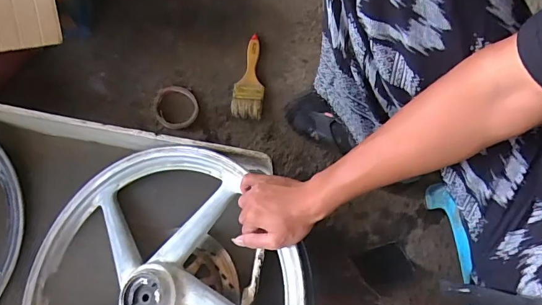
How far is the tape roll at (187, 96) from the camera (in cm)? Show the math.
Edges: (152, 107), (199, 107)
Actual size across the view ≈ 8.8 cm
Size in the image = 199 − 152 = 47 px
Focal length ≈ 410 px
Depth = focal length × actual size / size in the image = 410 × 8.8 / 47 = 76.8 cm
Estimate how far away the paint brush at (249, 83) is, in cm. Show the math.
Edges: (256, 34), (244, 118)
Actual size across the view ≈ 16.6 cm
Size in the image = √((256 − 244)² + (118 − 34)²) = 85 px
Depth = focal length × actual size / size in the image = 410 × 16.6 / 85 = 80.1 cm
